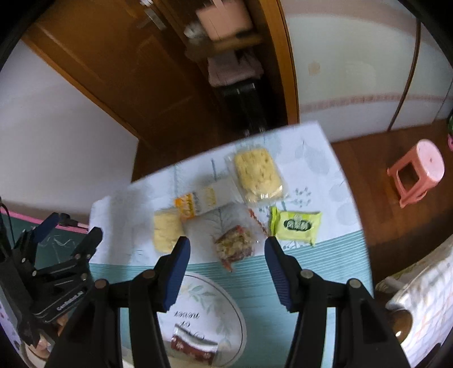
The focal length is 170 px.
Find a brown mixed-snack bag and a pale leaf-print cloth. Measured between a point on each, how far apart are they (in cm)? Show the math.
Brown mixed-snack bag: at (233, 244), depth ≈ 22.2 cm
Pale leaf-print cloth: at (325, 184), depth ≈ 23.1 cm
Difference across the image ≈ 16.2 cm
Depth difference = 23.1 - 22.2 = 0.9 cm
Straight-line distance = √(difference across the image² + depth difference²) = √(16.2² + 0.9²) = 16.2 cm
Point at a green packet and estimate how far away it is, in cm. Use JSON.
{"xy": [296, 226], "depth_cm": 21.4}
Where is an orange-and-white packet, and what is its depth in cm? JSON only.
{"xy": [198, 203], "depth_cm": 27.6}
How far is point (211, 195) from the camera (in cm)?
27.3
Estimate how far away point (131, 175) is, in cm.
131.8
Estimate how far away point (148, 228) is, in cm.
32.2
